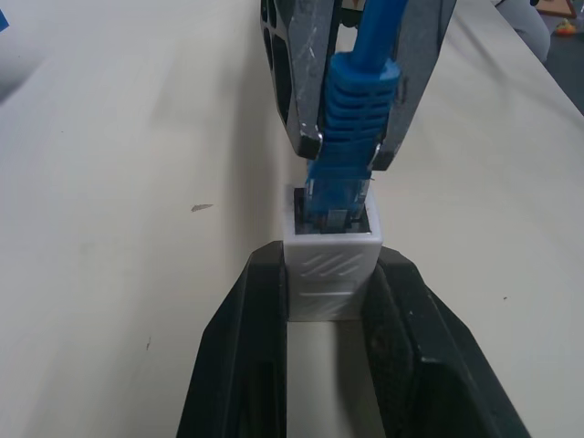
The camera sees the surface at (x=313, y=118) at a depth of 6.3cm.
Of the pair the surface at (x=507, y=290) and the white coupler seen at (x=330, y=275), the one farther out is the surface at (x=507, y=290).
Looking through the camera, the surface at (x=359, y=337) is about 9.2cm away.
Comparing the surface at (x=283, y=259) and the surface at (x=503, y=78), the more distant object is the surface at (x=503, y=78).
